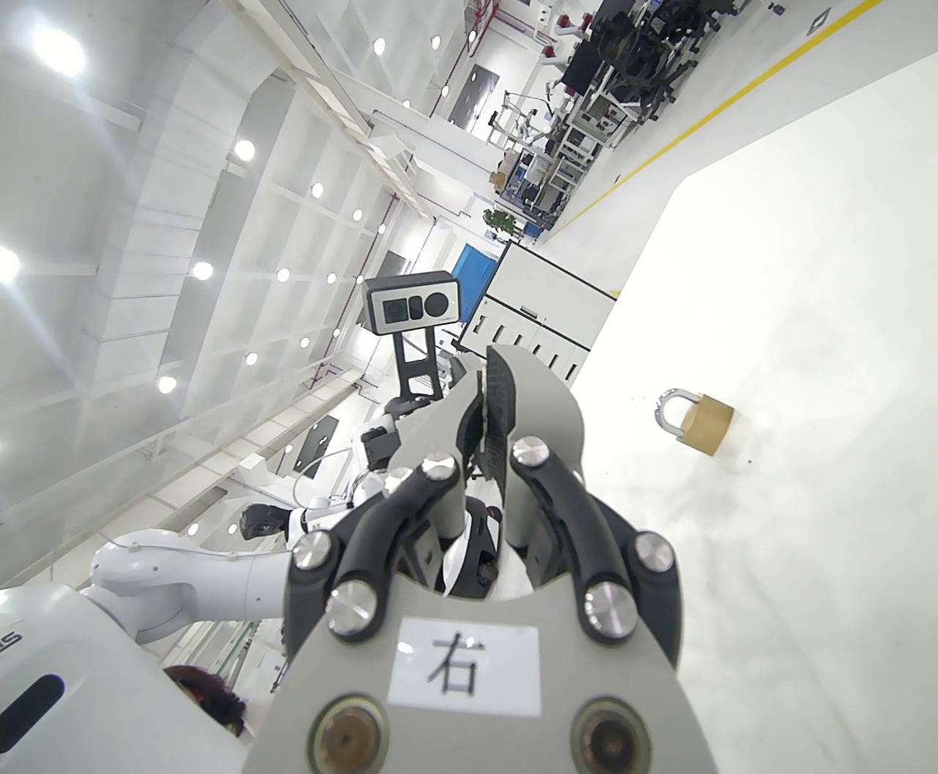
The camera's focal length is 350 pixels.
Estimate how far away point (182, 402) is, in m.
3.891
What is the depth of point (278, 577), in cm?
44.2
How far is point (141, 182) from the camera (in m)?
2.475
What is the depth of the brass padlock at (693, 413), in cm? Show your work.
Physical size ≈ 4.2 cm
Opposite edges: (680, 442), (702, 395)
Apparent size = √((702 - 680)² + (442 - 395)²) = 52 px
Distance = focal length × physical size / apparent size = 350 × 4.2 / 52 = 28.3 cm
